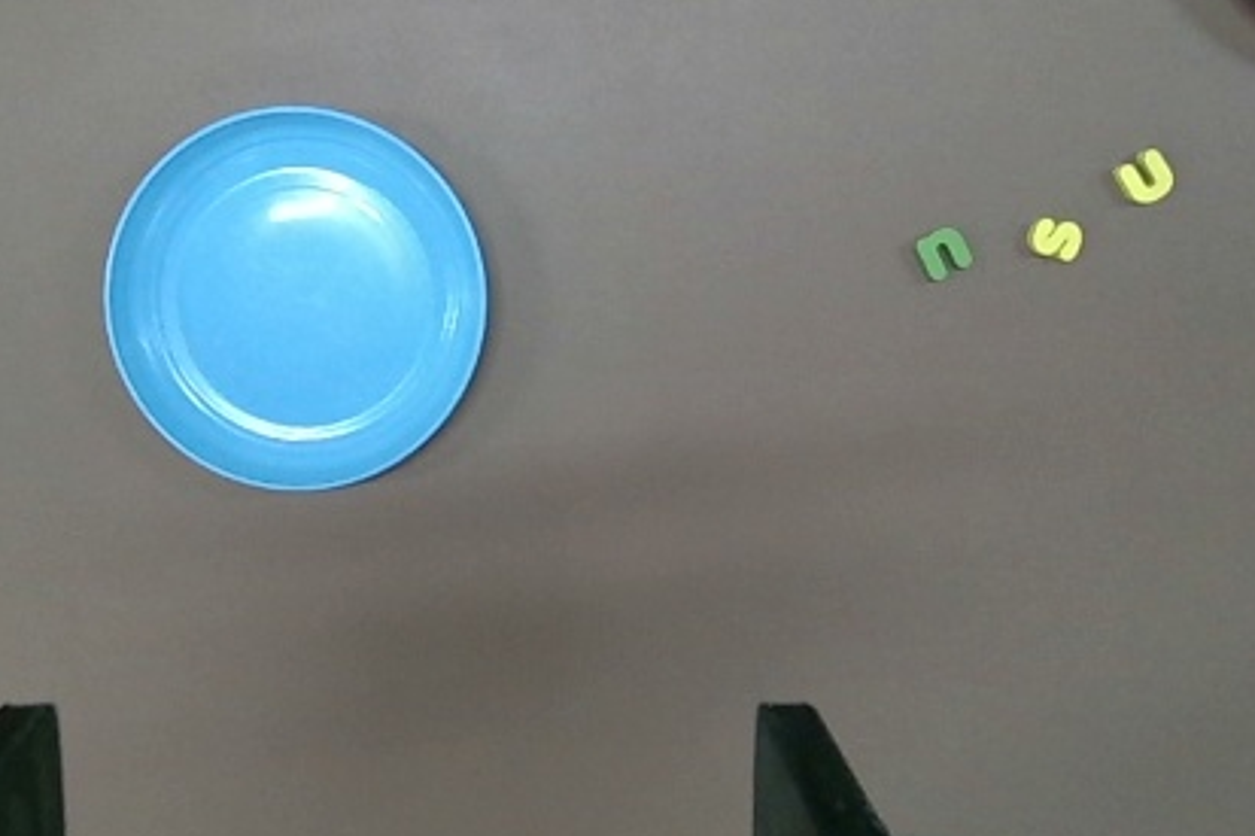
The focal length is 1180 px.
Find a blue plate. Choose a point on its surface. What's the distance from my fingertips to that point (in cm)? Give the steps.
Where the fingertips would meet: pixel (412, 729), depth ~ 16.4 cm
Blue plate: pixel (299, 299), depth ~ 62.2 cm
Ahead = object depth - fingertip depth = 62.2 - 16.4 = 45.8 cm
Right of the fingertips ~ -8.8 cm
Down from the fingertips ~ -5.4 cm
Straight-line distance = sqrt(ahead**2 + right**2 + down**2) = sqrt(45.8**2 + (-8.8)**2 + (-5.4)**2) = 46.9 cm
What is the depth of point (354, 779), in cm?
64.1
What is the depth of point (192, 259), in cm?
62.2
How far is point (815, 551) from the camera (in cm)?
62.4
